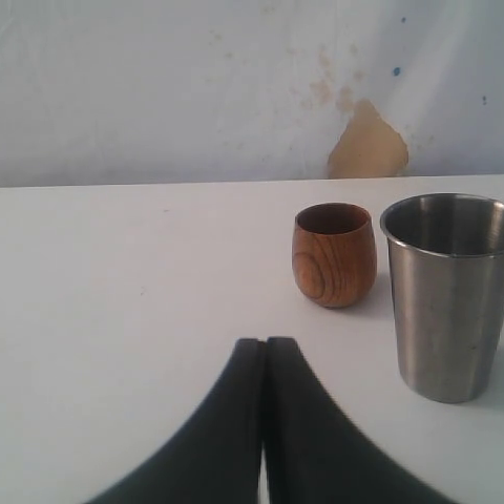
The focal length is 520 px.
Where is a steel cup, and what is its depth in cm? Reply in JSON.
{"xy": [452, 294], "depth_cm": 30.4}
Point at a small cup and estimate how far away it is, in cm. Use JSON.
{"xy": [334, 254], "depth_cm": 42.1}
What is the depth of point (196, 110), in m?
0.73
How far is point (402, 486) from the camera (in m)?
0.06
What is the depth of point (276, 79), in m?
0.70
